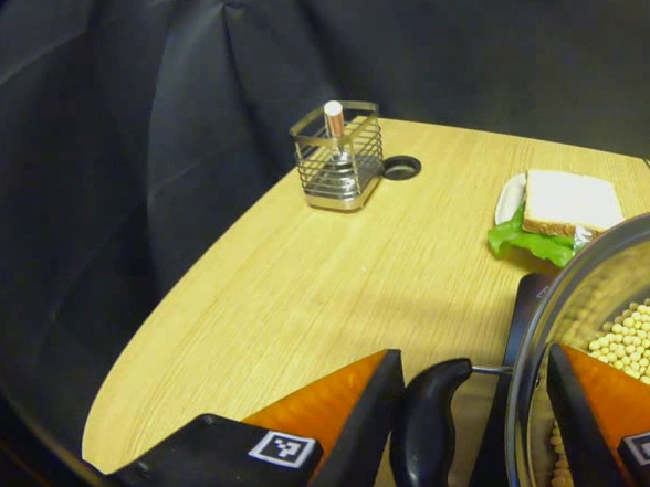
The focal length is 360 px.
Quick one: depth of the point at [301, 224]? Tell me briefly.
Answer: Somewhere near 17.4 inches.
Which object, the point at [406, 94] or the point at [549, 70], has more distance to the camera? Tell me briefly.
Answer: It would be the point at [406, 94].
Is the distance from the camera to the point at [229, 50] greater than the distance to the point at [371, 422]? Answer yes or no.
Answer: Yes
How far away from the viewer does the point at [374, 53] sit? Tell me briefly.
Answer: The depth is 20.8 inches.
